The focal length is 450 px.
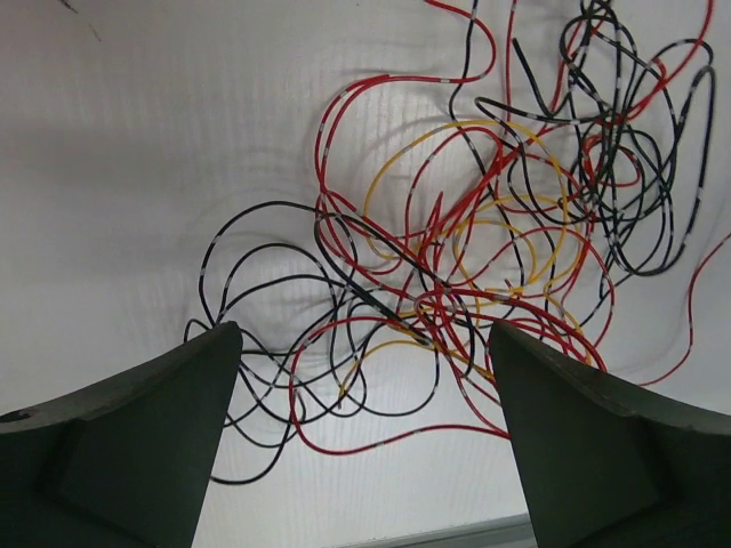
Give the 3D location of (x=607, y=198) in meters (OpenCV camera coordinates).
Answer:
(0.119, -0.043, 0.202)

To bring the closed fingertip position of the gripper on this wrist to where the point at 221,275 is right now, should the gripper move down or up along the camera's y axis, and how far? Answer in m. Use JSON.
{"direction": "up", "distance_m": 0.023}

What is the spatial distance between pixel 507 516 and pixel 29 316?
0.958 ft

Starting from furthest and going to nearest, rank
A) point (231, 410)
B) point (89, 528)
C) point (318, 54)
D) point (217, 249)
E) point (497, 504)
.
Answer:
point (497, 504) → point (231, 410) → point (217, 249) → point (318, 54) → point (89, 528)

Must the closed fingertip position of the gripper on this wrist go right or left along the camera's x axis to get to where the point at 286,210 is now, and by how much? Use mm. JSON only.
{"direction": "left", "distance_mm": 25}

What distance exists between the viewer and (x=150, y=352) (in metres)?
0.192

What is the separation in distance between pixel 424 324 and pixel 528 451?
0.094 m

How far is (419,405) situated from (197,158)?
16.0cm

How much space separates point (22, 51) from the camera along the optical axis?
142 mm

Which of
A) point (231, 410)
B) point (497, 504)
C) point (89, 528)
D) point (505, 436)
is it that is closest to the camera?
point (89, 528)

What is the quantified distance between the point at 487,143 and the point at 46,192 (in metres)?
0.169

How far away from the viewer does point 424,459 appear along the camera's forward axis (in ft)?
0.823

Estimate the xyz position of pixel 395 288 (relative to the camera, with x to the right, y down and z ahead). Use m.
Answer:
(0.019, 0.000, 0.202)

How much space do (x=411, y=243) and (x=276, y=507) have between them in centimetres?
16.3

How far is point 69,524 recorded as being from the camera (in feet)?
0.225

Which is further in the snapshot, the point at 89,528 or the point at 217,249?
the point at 217,249

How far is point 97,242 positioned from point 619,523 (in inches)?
7.13

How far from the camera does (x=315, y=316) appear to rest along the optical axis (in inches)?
7.88

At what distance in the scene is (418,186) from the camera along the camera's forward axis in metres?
0.184

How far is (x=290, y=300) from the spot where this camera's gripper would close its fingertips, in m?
0.054

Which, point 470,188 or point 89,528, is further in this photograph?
point 470,188

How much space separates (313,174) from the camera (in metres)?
0.175

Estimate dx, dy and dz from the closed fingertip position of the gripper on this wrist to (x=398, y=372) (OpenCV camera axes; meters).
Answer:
(0.024, 0.024, 0.072)

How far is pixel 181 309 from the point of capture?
187 mm

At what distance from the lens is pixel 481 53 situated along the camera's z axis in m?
0.167

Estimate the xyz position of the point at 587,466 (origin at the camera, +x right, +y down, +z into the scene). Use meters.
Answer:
(0.044, 0.033, 0.082)
